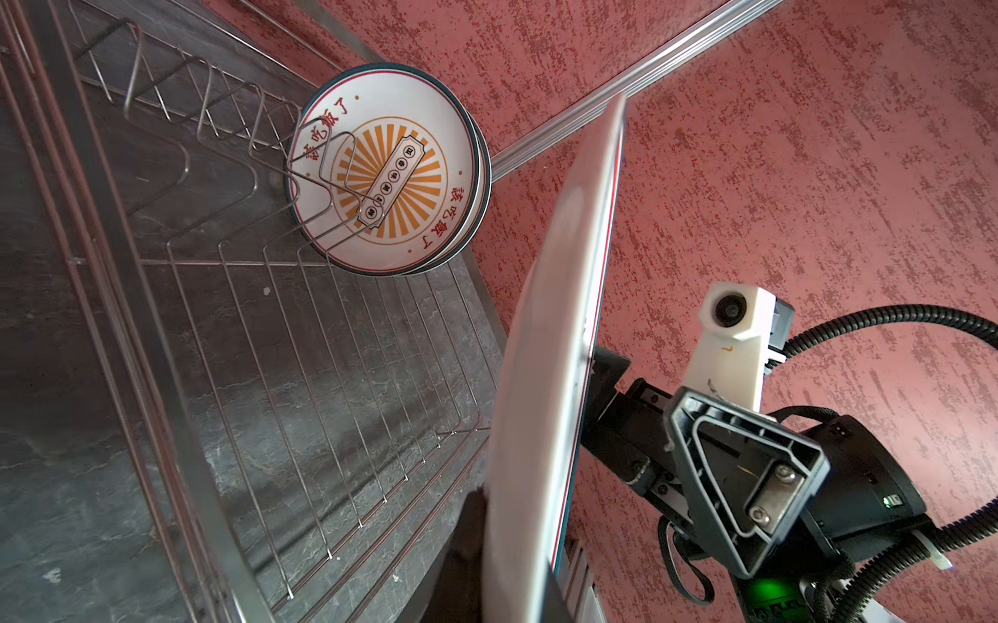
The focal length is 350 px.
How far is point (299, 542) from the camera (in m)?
0.076
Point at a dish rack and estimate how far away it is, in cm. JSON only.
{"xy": [292, 383], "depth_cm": 27.6}
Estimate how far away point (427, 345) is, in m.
0.462
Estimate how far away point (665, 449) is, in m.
0.219
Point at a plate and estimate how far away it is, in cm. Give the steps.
Position in the image: (403, 167)
Edge pixels: (350, 270), (418, 69)
Size in pixels = √((418 - 350)² + (270 - 69)²) = 212 px
Real size ≈ 18.0 cm
Depth = focal length × real size / size in pixels = 350 × 18.0 / 212 = 29.7 cm
